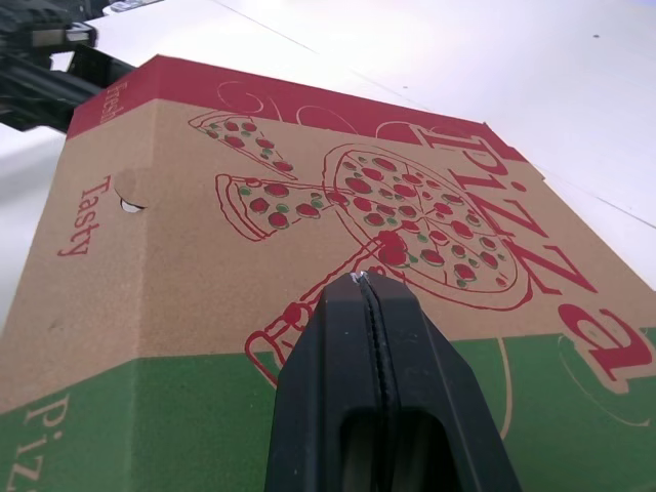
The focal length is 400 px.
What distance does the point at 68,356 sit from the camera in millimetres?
89

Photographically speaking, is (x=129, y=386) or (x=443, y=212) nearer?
(x=129, y=386)

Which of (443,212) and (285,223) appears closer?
(285,223)

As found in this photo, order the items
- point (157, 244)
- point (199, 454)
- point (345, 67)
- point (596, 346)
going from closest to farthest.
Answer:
point (199, 454) → point (157, 244) → point (596, 346) → point (345, 67)

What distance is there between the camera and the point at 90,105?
0.174m

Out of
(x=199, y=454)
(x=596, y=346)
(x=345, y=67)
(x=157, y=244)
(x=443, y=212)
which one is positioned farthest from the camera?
(x=345, y=67)

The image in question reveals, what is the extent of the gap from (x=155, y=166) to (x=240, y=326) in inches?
2.51

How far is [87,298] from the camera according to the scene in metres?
0.099

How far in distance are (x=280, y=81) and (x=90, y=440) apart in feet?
0.579

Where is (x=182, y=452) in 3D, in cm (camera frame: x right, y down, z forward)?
(-2.8, 3.9, 7.5)

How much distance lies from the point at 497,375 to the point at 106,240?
0.114 m

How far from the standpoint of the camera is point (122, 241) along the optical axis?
0.354ft

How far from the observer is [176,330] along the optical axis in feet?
0.298

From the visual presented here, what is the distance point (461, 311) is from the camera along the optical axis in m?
0.124

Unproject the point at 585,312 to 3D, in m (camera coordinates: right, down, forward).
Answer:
(0.092, 0.024, 0.144)

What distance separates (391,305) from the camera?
0.243ft

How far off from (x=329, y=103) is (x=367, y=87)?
0.212 meters

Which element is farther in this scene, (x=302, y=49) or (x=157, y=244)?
(x=302, y=49)

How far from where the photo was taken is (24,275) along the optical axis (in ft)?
0.360

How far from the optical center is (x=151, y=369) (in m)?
0.084

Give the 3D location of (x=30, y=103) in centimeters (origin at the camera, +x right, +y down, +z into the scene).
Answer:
(-14.9, -7.1, 19.8)

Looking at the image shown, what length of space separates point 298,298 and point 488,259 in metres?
0.079

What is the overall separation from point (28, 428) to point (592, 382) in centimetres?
14.6
